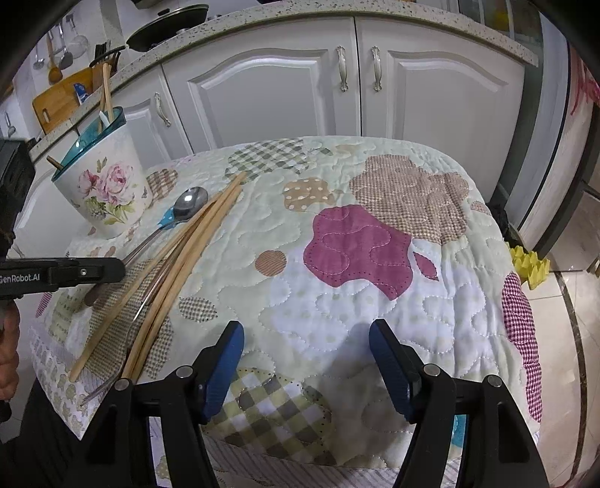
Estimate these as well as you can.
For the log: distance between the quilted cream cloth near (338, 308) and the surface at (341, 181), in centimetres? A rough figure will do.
13 centimetres
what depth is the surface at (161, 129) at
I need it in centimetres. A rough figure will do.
47 centimetres
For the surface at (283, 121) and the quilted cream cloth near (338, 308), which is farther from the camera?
the surface at (283, 121)
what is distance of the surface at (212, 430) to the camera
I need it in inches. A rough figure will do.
4 inches
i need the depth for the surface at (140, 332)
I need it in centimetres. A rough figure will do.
13 centimetres
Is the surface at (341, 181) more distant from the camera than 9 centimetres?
yes
